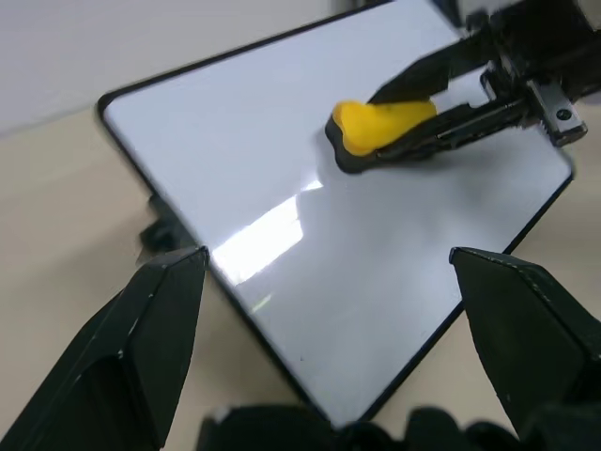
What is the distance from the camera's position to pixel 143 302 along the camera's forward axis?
67 mm

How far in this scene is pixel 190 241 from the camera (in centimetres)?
16.8

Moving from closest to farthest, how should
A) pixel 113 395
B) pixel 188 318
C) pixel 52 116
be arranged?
1. pixel 113 395
2. pixel 188 318
3. pixel 52 116

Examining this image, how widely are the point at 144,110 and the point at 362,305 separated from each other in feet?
0.479

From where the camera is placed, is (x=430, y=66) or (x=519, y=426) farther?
(x=430, y=66)

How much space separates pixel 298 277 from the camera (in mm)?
180

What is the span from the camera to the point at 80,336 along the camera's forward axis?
62mm

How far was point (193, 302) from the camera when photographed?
93 millimetres

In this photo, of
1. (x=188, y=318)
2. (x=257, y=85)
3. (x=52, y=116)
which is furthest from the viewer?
(x=52, y=116)

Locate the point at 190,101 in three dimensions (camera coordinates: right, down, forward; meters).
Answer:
(-0.058, -0.066, 0.194)

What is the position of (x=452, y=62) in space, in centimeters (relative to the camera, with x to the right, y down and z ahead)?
(7.9, -8.6, 19.2)

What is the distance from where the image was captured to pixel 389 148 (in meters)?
0.204

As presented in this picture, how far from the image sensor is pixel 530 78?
170 mm

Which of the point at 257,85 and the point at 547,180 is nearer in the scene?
the point at 257,85

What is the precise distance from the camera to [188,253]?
0.092 metres

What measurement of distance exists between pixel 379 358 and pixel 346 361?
1.7 cm

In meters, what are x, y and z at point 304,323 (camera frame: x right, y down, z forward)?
(0.002, 0.045, 0.173)

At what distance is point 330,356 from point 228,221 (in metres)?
0.079

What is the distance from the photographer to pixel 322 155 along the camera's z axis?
0.690 feet

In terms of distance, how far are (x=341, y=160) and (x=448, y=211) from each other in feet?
0.238

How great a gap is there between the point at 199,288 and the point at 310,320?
8.7 cm

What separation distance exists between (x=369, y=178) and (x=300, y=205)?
0.154ft
